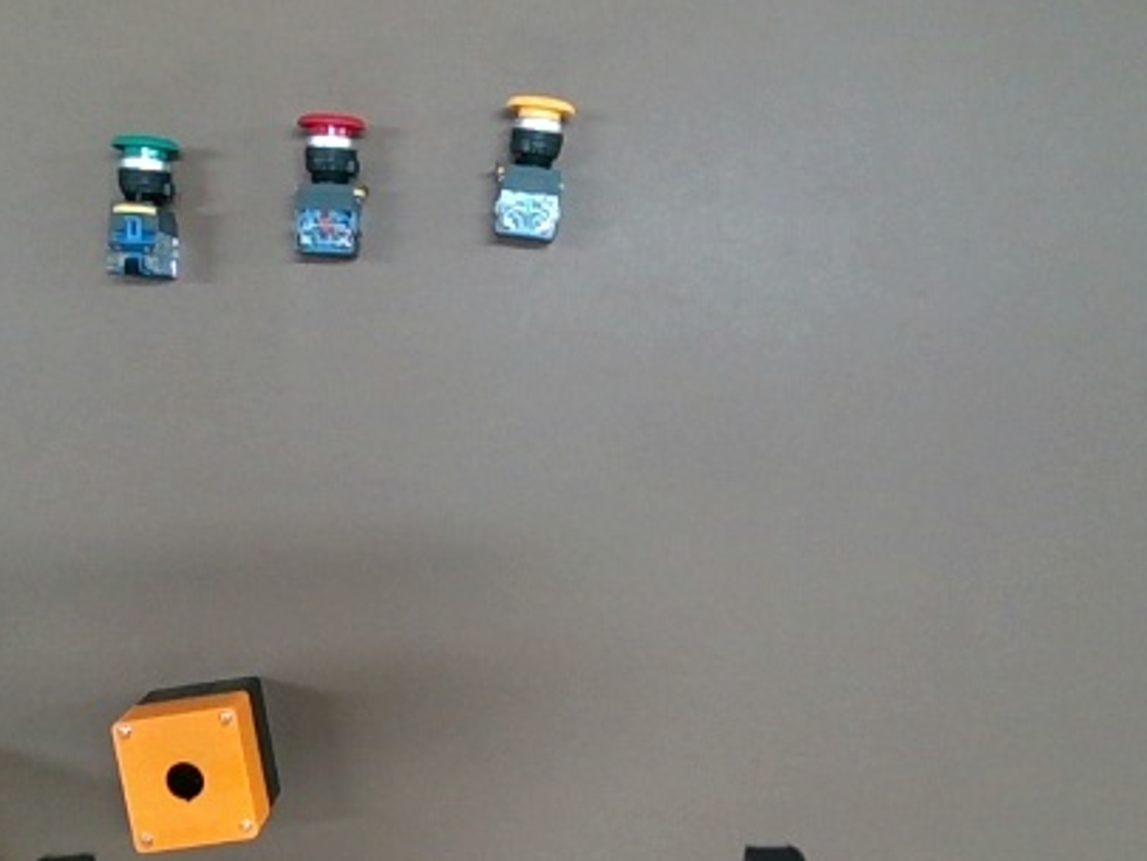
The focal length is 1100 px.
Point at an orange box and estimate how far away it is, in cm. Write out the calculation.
Pixel: (193, 749)
Edge pixels: (123, 778), (271, 754)
Size in the image = sqrt((271 - 123)^2 + (778 - 754)^2) = 150 px
Real size: about 8.3 cm
Distance from the camera = focal length * real size / size in the image = 1100 * 8.3 / 150 = 60.9 cm
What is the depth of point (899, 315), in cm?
64.4
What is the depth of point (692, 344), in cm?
64.9
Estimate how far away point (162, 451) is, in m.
0.662
